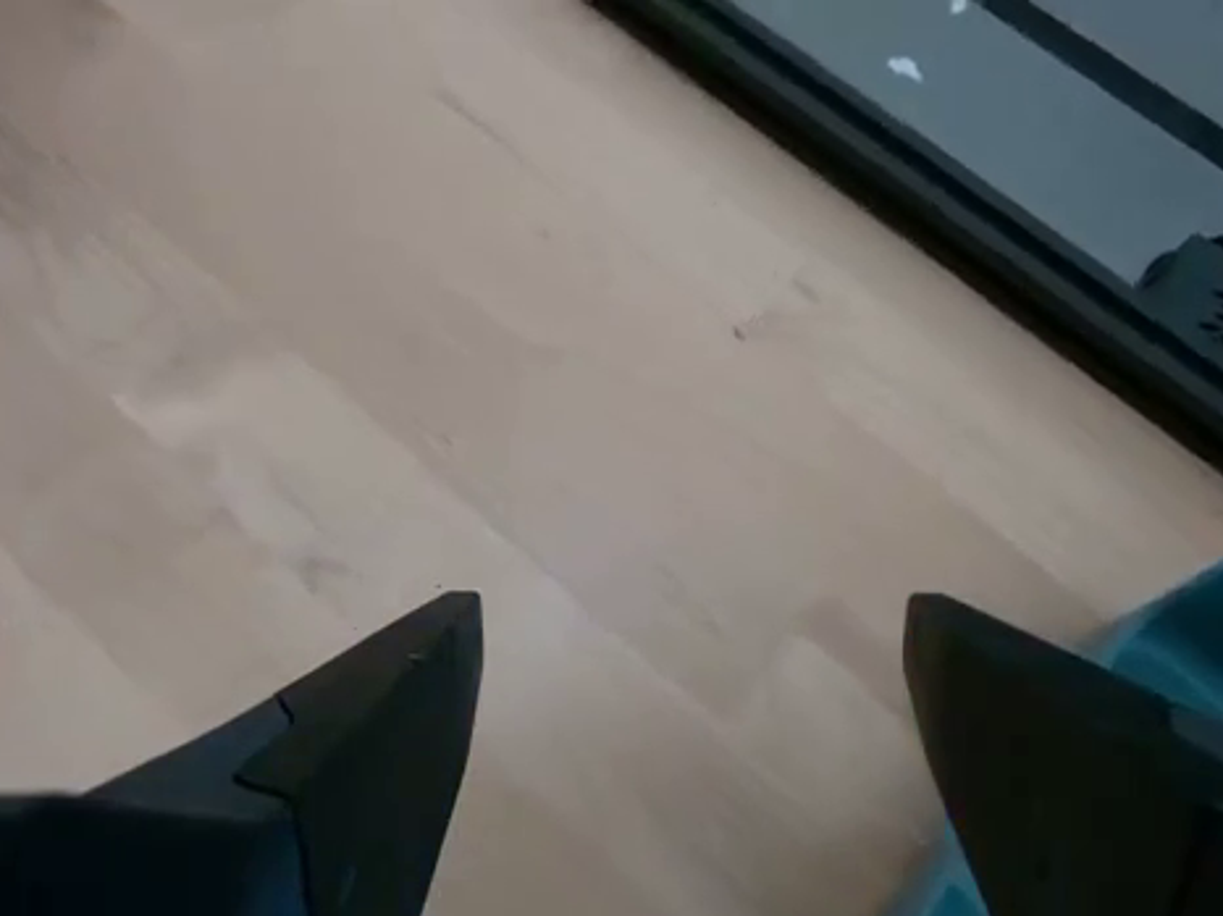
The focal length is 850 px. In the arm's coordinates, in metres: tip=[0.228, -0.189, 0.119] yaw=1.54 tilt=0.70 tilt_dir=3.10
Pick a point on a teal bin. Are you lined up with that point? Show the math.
Teal bin: pixel (1219, 644)
Going straight down, the gripper lands at: (652, 703)
Offset right in the picture ≈ 0.151 m
Offset up in the picture ≈ 0.014 m
Picture right, in the arm's axes = (cos(yaw), sin(yaw)) = (cos(1.54), sin(1.54)) = (0.031, 1.000)
Picture up, in the arm's axes = (-sin(yaw), cos(yaw)) = (-1.000, 0.031)
Move = offset right × picture right + offset up × picture up = 0.151 × (0.031, 1.000) + 0.014 × (-1.000, 0.031) = (-0.009, 0.151) m
Target = tip + move = (0.228, -0.189) + (-0.009, 0.151) = (0.219, -0.038) m
Length of the move = √((-0.009)² + 0.151²) = 0.151 m
Lined up (within 0.02 m)? 0.151 ≥ 0.02, so no
